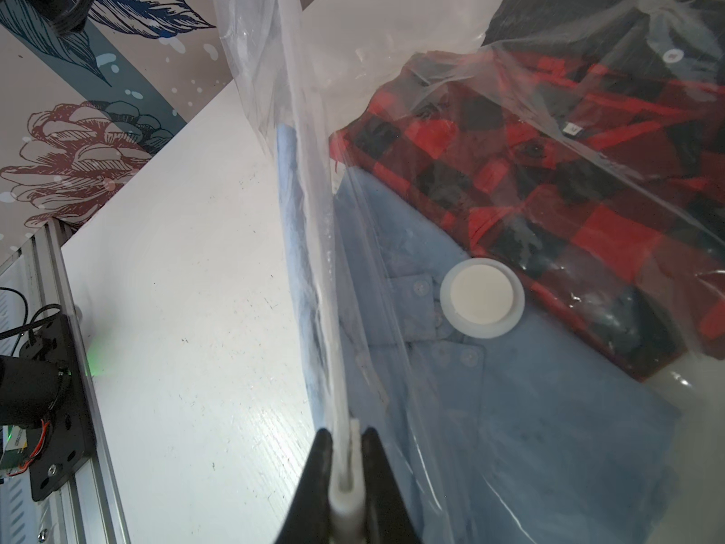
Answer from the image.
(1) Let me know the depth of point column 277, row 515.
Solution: 0.227 meters.
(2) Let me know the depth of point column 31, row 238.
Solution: 0.478 meters.
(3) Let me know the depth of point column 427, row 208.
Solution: 0.258 meters.
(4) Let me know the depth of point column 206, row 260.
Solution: 0.344 meters.
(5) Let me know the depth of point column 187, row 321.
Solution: 0.318 meters.
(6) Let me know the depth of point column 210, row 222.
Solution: 0.367 meters.
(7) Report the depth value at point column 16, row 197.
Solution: 0.442 meters.
